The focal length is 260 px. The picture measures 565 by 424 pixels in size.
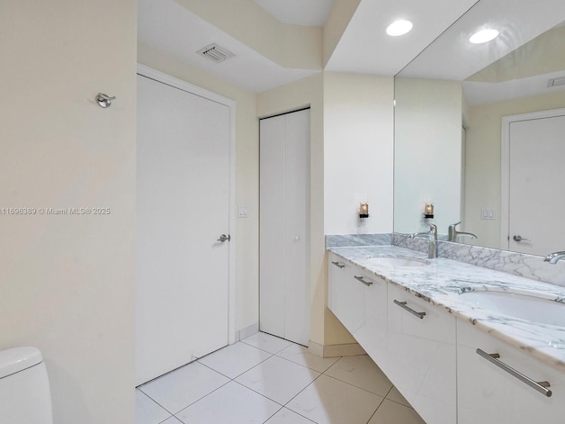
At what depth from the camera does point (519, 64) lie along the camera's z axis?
1.27 metres

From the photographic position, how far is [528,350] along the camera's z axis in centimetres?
57

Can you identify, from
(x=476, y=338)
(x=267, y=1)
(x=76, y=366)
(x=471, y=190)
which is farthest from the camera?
(x=267, y=1)

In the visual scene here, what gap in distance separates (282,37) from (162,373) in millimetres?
2647

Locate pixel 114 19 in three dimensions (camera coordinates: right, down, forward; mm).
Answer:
(-742, -851, 1146)

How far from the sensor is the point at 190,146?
2.00m

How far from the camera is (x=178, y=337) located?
1.94 metres

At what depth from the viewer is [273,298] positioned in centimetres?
245

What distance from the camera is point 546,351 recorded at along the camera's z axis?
550 millimetres

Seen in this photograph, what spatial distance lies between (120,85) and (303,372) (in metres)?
2.07

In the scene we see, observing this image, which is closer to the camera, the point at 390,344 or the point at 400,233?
the point at 390,344

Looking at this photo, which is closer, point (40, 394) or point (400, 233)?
point (40, 394)

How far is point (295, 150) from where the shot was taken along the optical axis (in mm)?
2304

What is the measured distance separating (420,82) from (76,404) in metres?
2.78

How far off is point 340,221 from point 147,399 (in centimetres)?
177

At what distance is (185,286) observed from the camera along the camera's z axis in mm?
1989

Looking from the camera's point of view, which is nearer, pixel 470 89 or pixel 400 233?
pixel 470 89

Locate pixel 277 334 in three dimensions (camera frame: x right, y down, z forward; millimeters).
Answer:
(-45, 1140, 2420)

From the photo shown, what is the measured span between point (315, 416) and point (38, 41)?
7.06 feet

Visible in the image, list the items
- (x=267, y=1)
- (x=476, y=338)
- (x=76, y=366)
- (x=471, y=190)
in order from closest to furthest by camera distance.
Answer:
(x=476, y=338)
(x=76, y=366)
(x=471, y=190)
(x=267, y=1)

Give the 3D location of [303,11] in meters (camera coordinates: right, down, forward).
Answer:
(0.16, -1.48, 1.92)

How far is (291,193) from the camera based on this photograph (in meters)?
2.34

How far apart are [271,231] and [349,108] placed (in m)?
1.27
